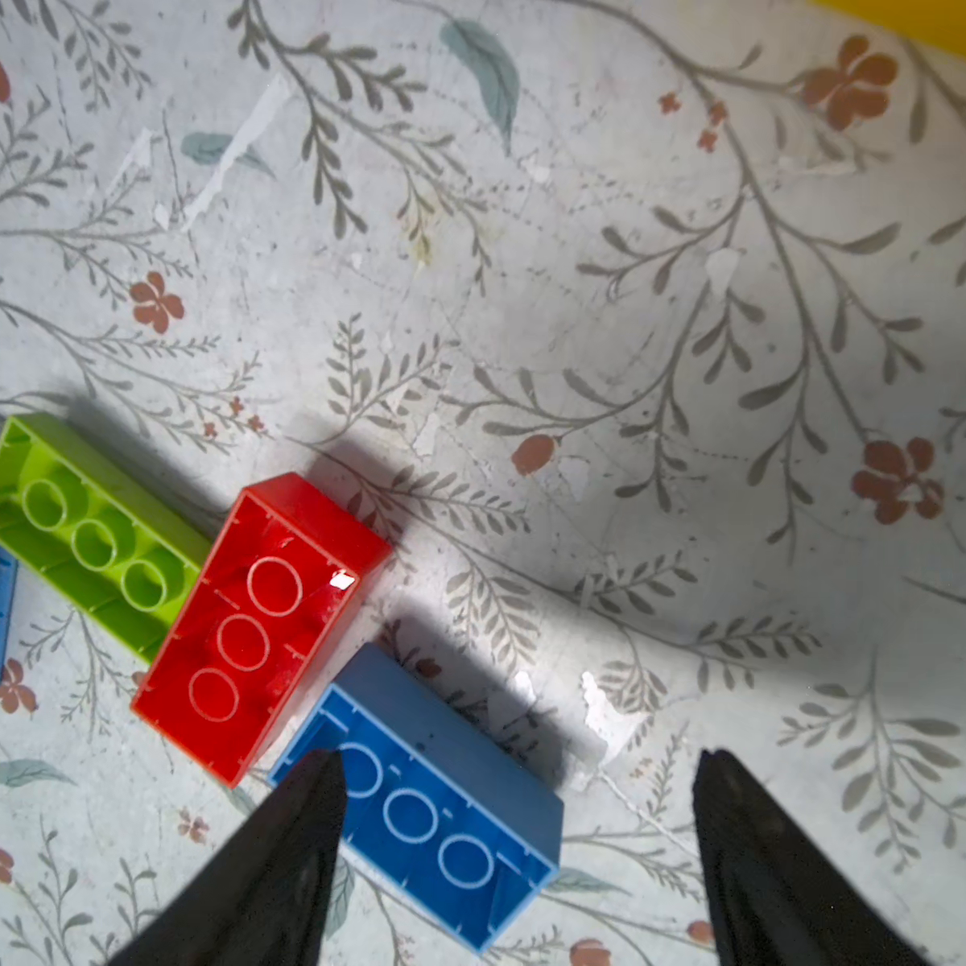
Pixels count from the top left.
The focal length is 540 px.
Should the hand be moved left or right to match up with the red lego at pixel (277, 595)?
left
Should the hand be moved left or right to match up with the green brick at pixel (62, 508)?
left
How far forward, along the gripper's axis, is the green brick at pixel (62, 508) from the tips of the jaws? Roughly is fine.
6 centimetres
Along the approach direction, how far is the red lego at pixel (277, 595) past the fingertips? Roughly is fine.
4 centimetres
